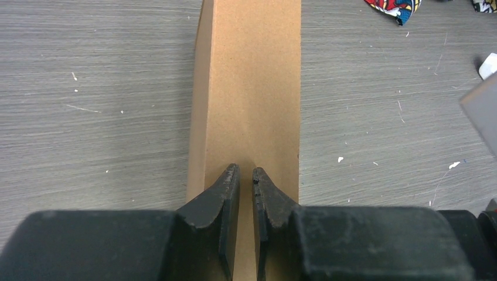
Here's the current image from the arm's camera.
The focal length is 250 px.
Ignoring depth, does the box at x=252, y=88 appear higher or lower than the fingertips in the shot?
Higher.
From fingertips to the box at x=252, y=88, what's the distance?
5.3 cm.
